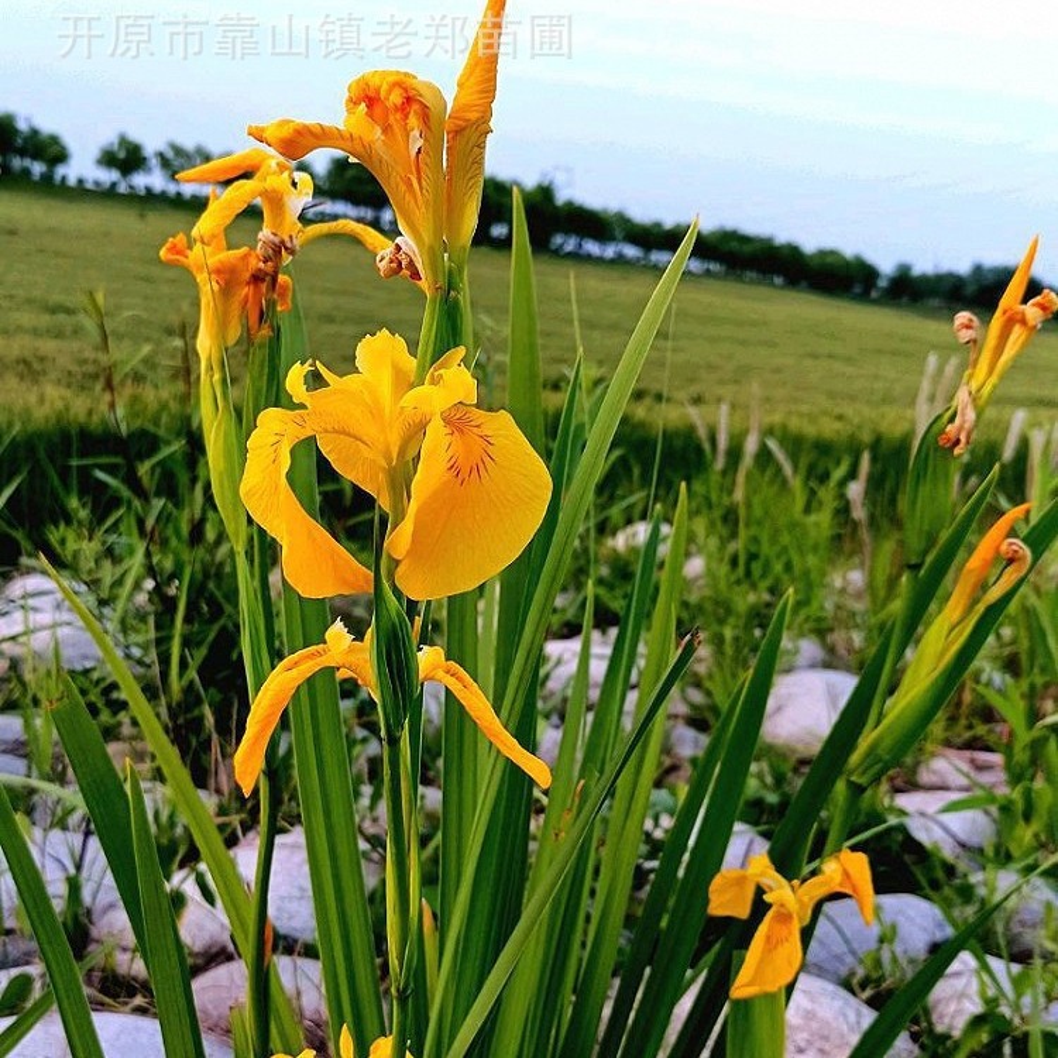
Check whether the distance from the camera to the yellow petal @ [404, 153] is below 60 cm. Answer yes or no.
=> Yes.
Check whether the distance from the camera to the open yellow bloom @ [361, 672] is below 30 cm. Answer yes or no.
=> No.
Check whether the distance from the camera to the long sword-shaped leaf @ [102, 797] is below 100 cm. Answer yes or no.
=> Yes.
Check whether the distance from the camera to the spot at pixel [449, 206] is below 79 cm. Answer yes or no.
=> Yes.
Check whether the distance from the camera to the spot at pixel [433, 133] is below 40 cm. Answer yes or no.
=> No.
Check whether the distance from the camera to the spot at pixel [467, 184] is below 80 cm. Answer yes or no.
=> Yes.
